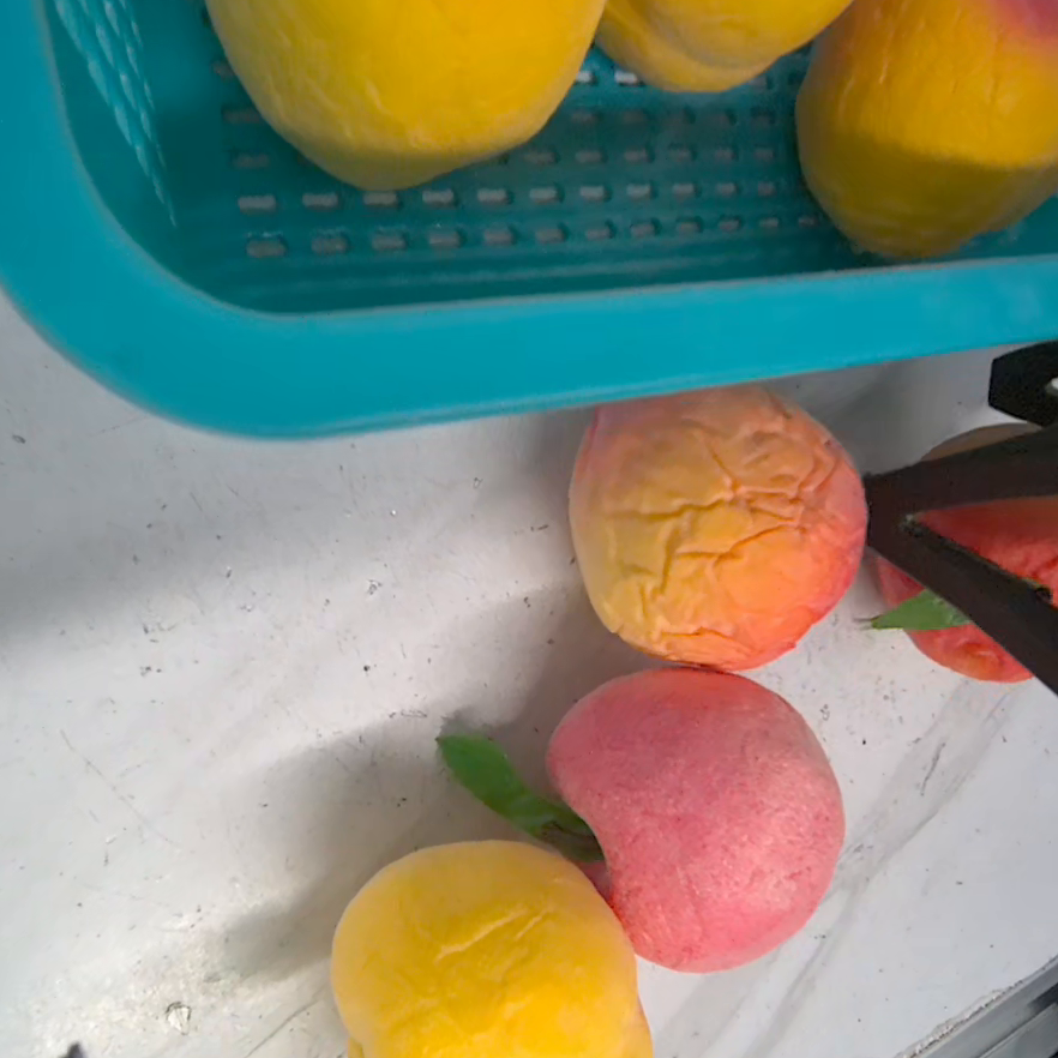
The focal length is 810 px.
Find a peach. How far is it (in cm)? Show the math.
Position in the image: (689, 764)
Opposite edges: (605, 855), (826, 756)
Size in pixels = √((826 − 605)² + (855 − 756)²) = 242 px
Real size ≈ 5.8 cm
Distance from the camera = focal length × real size / size in pixels = 810 × 5.8 / 242 = 19.4 cm
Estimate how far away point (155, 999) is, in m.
0.20
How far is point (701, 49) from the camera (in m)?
0.17
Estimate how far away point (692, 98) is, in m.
0.21
